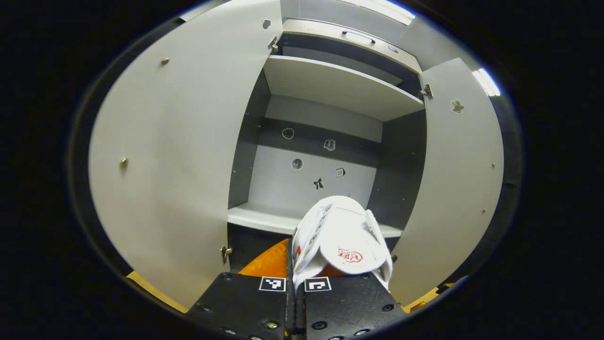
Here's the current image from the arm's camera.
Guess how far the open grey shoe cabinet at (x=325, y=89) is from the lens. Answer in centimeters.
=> 47.8 centimeters
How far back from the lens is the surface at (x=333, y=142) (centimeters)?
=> 58.9 centimeters
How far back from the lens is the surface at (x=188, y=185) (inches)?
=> 6.3 inches
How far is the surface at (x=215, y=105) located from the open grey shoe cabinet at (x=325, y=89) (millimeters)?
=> 437 millimeters
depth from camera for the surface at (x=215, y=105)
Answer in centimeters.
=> 17.7 centimeters
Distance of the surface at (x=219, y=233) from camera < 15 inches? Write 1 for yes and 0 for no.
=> 1
